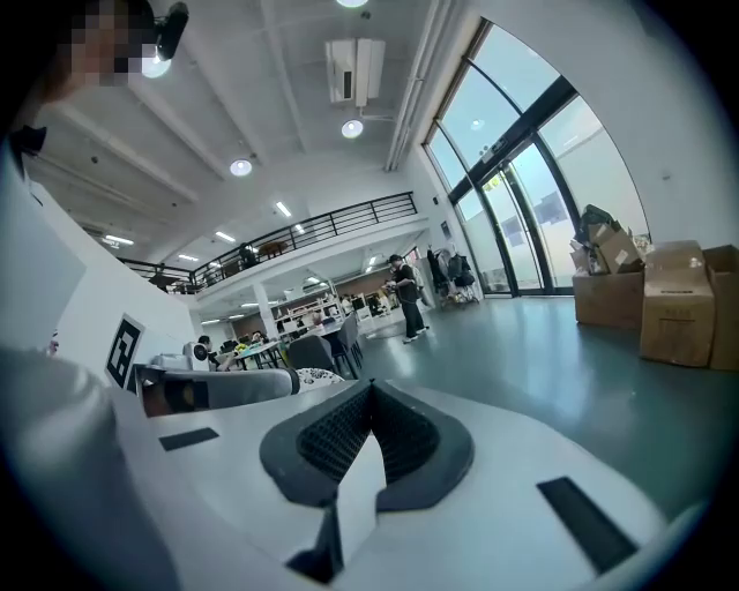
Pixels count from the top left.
The spot at pixel 308,197 sits 474cm from the camera.
The spot at pixel 283,162 and the spot at pixel 210,271 sit about 428cm from each other.
The camera is separated from the spot at pixel 277,177 by 451cm.
